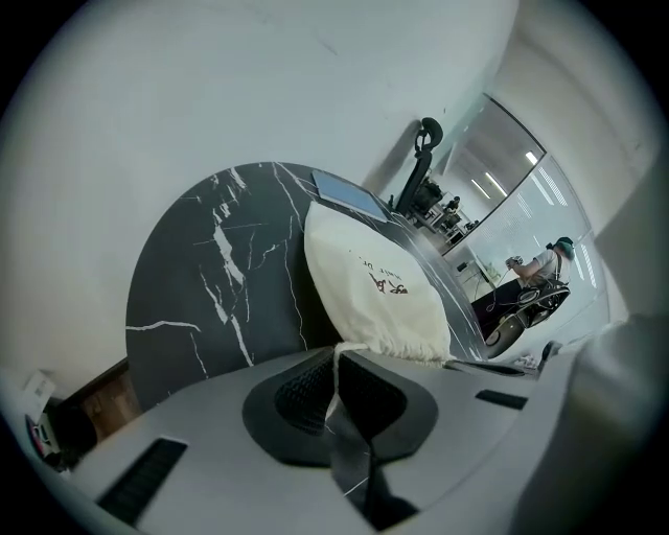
Query: camera to the spot at 247,348 distance pls
Options: 107 millimeters | 452 millimeters | 220 millimeters | 929 millimeters
Result: 107 millimeters
Query: how far the spot at 423,250 from the spot at 450,309
Options: 438 millimeters | 222 millimeters
Result: 222 millimeters
Query: Does the spot at 280,295 appear closer to the camera than the spot at 423,250 in this picture?
Options: Yes | No
Result: Yes
Query: Is the spot at 450,309 or the spot at 221,308 the nearer one?
Options: the spot at 450,309 | the spot at 221,308
Result: the spot at 221,308
Query: I want to know how far the spot at 324,157 is from the camera.
Options: 448 millimeters | 205 millimeters
Result: 448 millimeters
Query: Tell me how far into the scene the spot at 446,306 sits, measured from the camera.
Options: 182 millimeters | 329 millimeters
Result: 329 millimeters
Query: Now find how far the spot at 324,157 is from the spot at 446,306.
Options: 562 millimeters | 340 millimeters | 930 millimeters | 1538 millimeters
Result: 562 millimeters
